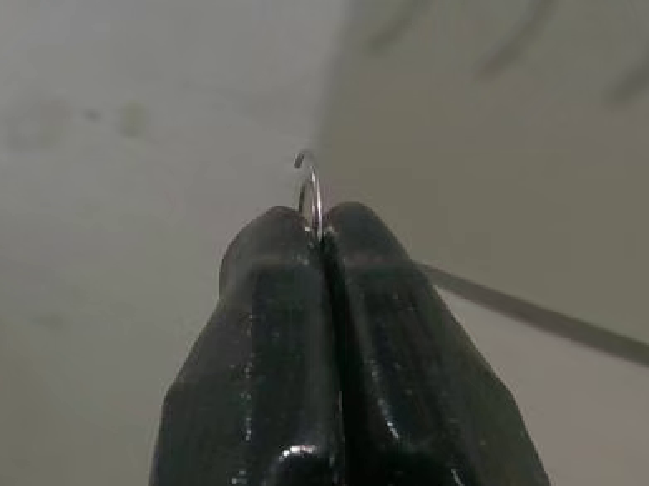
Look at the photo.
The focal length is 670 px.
Query: How far does the spot at pixel <70, 138> lie from the point of view of this shot in cm? A rough figure will do.
Result: About 48 cm.
Query: From the camera's point of view, is the spot at pixel <24, 130> more than 82 cm away?
Result: nope
Query: Tell me which of the spot at pixel <105, 257> and the spot at pixel <595, 53> is more distant from the lens.
Result: I'd go with the spot at pixel <105, 257>.
Query: I want the one farther from the camera, the spot at pixel <566, 355> or the spot at pixel <52, 48>.
Result: The spot at pixel <52, 48> is more distant.
